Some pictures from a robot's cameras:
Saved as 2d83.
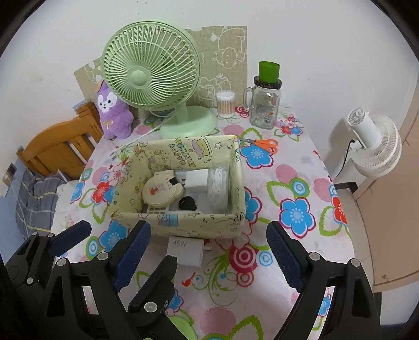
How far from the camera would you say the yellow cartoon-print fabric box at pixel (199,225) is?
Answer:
about 0.198 meters
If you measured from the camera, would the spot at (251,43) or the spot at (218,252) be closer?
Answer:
the spot at (218,252)
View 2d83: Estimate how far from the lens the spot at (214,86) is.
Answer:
about 0.455 meters
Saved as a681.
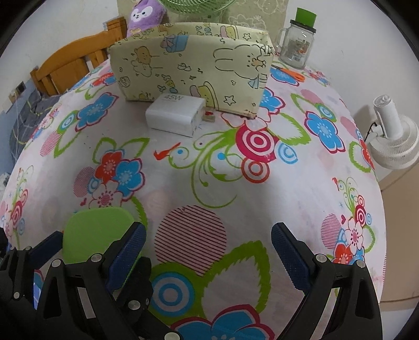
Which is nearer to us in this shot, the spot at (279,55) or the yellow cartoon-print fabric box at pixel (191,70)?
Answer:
the yellow cartoon-print fabric box at pixel (191,70)
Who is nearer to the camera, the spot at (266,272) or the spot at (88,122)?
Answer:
the spot at (266,272)
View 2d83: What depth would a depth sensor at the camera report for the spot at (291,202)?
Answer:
about 0.287 meters
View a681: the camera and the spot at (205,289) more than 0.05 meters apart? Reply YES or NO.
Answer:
YES
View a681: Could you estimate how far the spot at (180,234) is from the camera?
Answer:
about 0.123 meters
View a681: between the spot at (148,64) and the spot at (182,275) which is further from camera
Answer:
the spot at (148,64)
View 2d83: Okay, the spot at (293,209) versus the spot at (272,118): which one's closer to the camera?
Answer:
the spot at (293,209)
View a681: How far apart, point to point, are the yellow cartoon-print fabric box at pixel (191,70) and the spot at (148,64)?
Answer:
about 0.053 meters
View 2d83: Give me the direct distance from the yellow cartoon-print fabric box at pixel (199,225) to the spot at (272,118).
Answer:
about 0.335 meters
